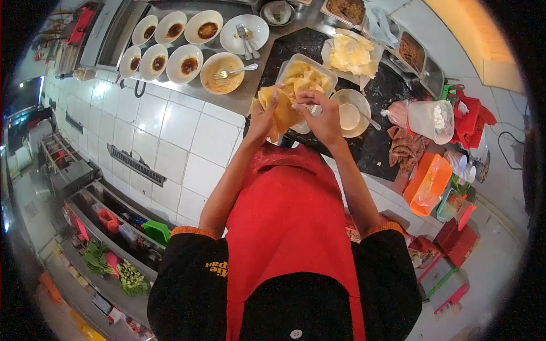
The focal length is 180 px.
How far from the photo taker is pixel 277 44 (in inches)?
19.92

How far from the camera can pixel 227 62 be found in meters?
0.533

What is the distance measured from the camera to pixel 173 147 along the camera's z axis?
1.543m

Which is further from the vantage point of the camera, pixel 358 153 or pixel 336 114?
pixel 358 153

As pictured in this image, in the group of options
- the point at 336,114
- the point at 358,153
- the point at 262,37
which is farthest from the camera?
the point at 358,153

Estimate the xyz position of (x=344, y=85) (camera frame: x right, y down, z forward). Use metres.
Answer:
(0.280, -0.324, 0.559)

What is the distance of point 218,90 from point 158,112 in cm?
134.9

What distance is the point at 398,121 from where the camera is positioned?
1.768 feet

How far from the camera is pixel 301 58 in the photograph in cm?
49.2

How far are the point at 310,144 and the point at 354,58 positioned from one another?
362 mm

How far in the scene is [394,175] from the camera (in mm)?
665

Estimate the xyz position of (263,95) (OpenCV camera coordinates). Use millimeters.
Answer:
(-14, -177, 383)

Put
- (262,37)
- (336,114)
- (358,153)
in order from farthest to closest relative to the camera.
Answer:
(358,153) > (262,37) > (336,114)

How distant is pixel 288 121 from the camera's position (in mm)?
432

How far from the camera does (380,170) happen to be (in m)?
0.660

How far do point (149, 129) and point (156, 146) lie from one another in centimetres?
19.8

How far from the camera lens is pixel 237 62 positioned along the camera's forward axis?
510 millimetres

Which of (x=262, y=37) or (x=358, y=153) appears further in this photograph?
(x=358, y=153)

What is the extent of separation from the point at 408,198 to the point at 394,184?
0.332 feet

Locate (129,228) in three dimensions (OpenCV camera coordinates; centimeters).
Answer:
(-156.7, 63.8, 141.9)

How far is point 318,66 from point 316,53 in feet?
0.246

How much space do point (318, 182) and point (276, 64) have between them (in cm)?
42.6
